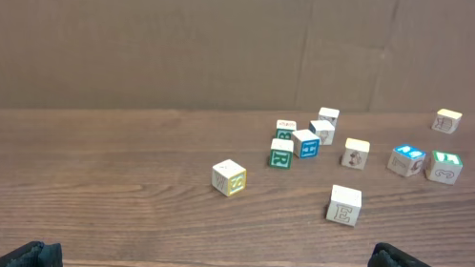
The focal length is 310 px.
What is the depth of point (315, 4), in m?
0.530
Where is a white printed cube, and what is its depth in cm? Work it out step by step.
Location: (346, 196)
Edges: (340, 222), (349, 188)
Size in the image = √((349 − 340)² + (222 − 188)²) = 35 px
Actual size ≈ 3.9 cm
Distance = focal length × actual size ÷ size in the image = 310 × 3.9 ÷ 35 = 34.5 cm
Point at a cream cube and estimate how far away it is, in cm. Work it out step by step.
Location: (355, 157)
Edges: (352, 167), (359, 140)
Size in the image = √((359 − 352)² + (167 − 140)²) = 28 px
Actual size ≈ 3.9 cm
Distance = focal length × actual size ÷ size in the image = 310 × 3.9 ÷ 28 = 43.2 cm
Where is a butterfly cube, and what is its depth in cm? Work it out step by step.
Location: (405, 163)
Edges: (392, 154), (422, 167)
Size in the image = √((422 − 392)² + (167 − 154)²) = 33 px
Actual size ≈ 4.2 cm
Distance = focal length × actual size ÷ size in the image = 310 × 4.2 ÷ 33 = 39.5 cm
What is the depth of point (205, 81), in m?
0.619
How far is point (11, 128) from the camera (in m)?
0.557
